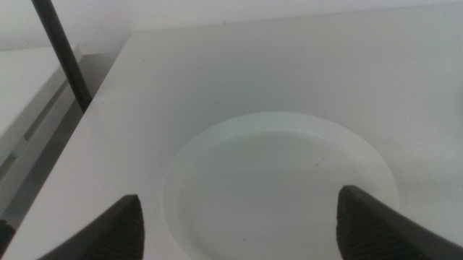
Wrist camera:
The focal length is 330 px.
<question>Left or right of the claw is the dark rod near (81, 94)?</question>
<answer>Left!</answer>
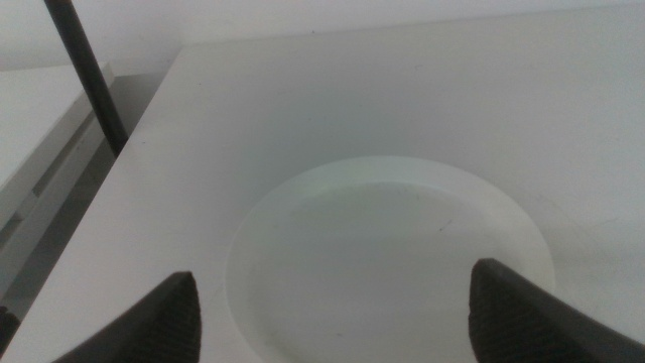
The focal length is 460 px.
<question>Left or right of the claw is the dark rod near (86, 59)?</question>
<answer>Left!</answer>
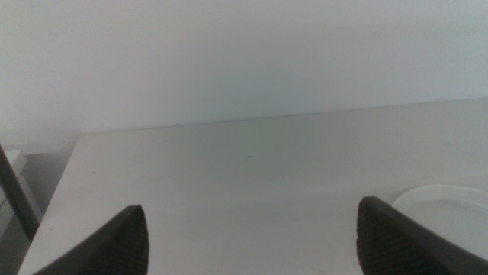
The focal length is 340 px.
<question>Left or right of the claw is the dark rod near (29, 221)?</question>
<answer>Left!</answer>
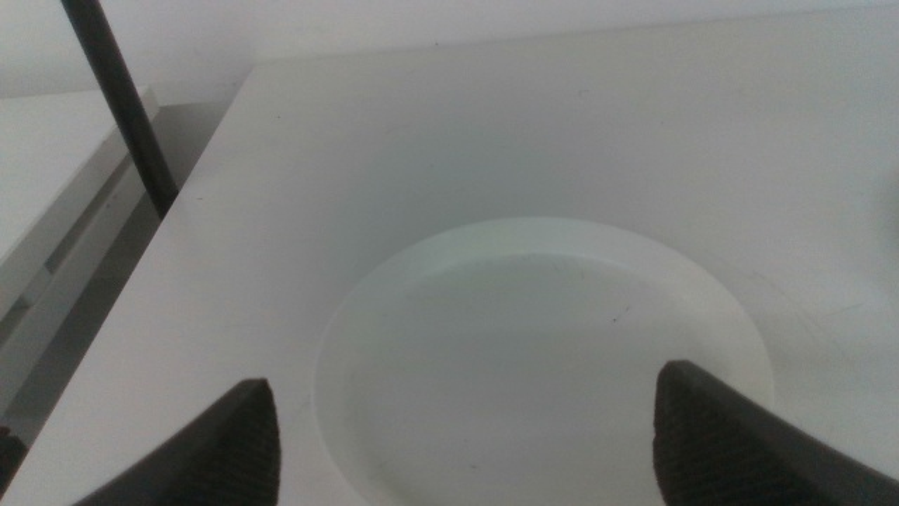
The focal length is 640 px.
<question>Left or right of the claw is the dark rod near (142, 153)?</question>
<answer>Left!</answer>
